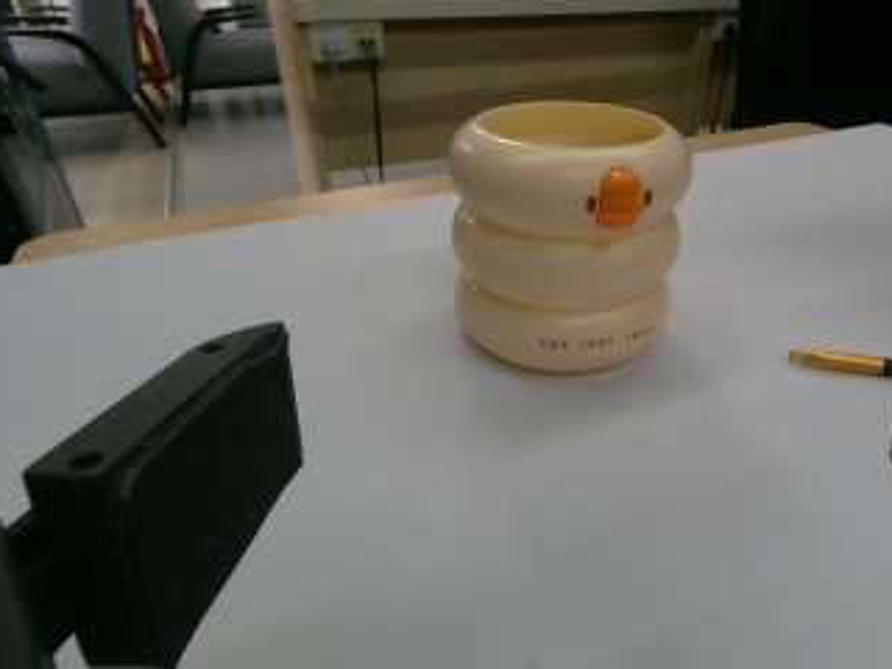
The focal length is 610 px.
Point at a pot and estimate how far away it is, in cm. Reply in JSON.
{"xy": [567, 238], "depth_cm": 23.3}
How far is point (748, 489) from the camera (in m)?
0.215
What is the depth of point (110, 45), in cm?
294.6
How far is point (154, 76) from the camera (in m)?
3.715
